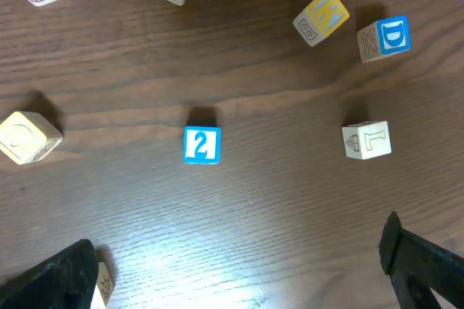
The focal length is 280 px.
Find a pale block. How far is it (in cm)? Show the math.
Location: (26, 137)
Edge pixels: (7, 156), (44, 118)
Size in the image = √((44 - 7)² + (156 - 118)²) = 53 px
Actual size ≈ 3.9 cm
Distance = focal length × actual size / size in the image = 280 × 3.9 / 53 = 20.6 cm
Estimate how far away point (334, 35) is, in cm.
27.0
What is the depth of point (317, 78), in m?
0.271
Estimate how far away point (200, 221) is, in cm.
26.7
